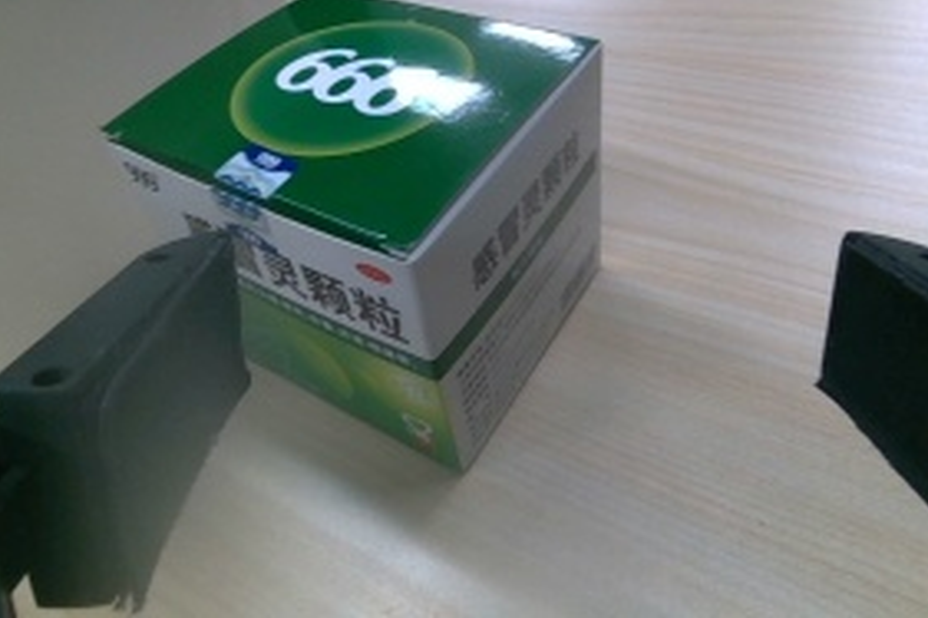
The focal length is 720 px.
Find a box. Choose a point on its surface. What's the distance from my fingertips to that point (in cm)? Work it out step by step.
Where the fingertips would meet: pixel (524, 262), depth ≈ 11.2 cm
Box: pixel (388, 199), depth ≈ 13.2 cm
Ahead = object depth - fingertip depth = 13.2 - 11.2 = 2.0 cm
Right of the fingertips ≈ -2.3 cm
Down from the fingertips ≈ -1.0 cm
Distance = √(ahead² + right² + down²) = √(2.0² + (-2.3)² + (-1.0)²) = 3.2 cm
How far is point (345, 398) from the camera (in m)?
0.186
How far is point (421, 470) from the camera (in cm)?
18.0
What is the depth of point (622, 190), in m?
0.245
